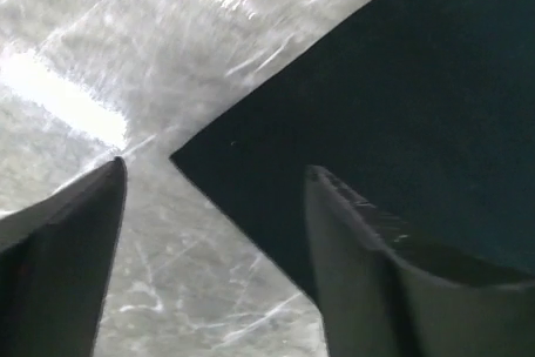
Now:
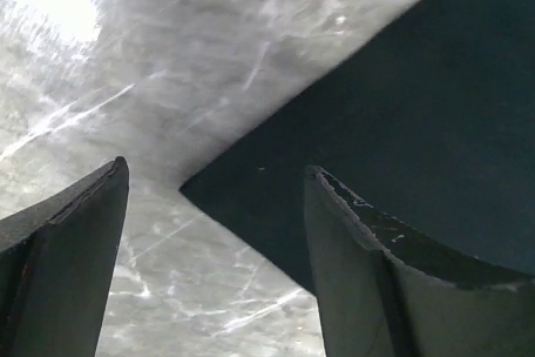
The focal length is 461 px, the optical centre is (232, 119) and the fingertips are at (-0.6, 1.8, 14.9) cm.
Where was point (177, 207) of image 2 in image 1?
[185, 229]
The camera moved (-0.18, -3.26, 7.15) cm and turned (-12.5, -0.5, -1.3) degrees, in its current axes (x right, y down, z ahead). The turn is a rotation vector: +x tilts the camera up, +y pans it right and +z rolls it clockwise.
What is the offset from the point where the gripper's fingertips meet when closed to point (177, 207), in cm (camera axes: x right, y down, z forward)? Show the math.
Match in image 1: (185, 229)
Lens distortion: small
Corrected for the turn = (185, 229) rotated by (12.5, 0.5, 1.3) degrees = (189, 125)
Disparity in y = 125 - 207 = -82 px
Pixels from centre = 125 - 119 = 6 px
Depth = (focal length * move down - pixels from centre * move ahead) / disparity = (461 * (-3.26) - 6 * 7.15) / (-82) = (-1502.86 - 42.9) / (-82) = -1545.76 / (-82) = 18.9 cm
Right of the camera = (x - centre x) * depth / focal length = (177 - 232) * 18.9 / 461 = -2.3 cm
Down from the camera = (y - centre y) * depth / focal length = (207 - 119) * 18.9 / 461 = 3.6 cm
From the fingertips = (right, down, depth) - fingertips = (-2.3, 3.6, 18.9) - (-0.6, 1.8, 14.9) = (-1.7, 1.8, 4.0) cm
If I closed now, would that point be between the fingertips? no
